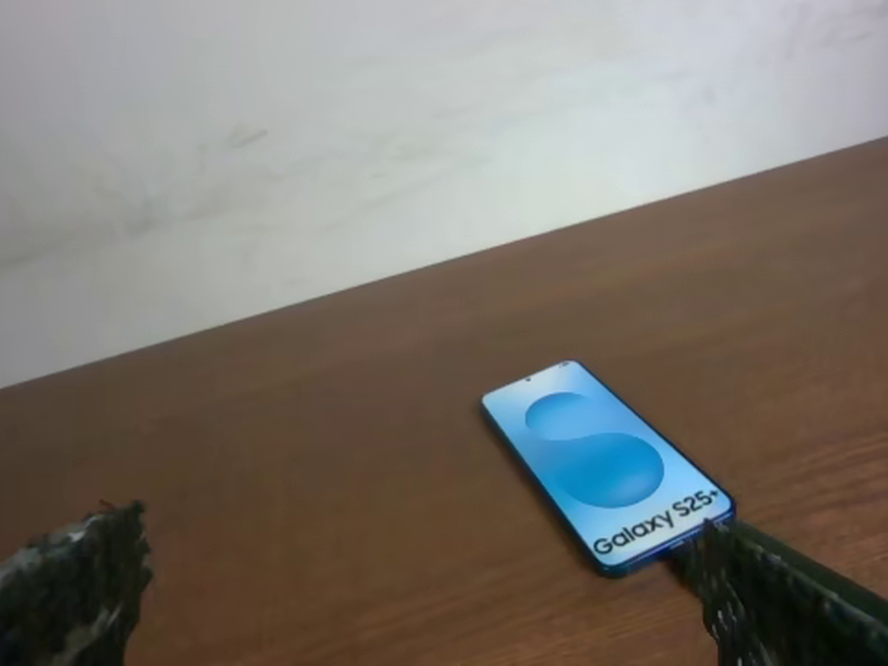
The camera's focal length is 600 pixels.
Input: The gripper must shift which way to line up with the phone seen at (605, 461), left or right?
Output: My answer: right.
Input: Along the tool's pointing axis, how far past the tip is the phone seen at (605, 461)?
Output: That'd be 19.5 centimeters.
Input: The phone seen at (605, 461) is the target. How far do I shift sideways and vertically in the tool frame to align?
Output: Move the gripper 9.6 centimeters to the right and 13.6 centimeters down.
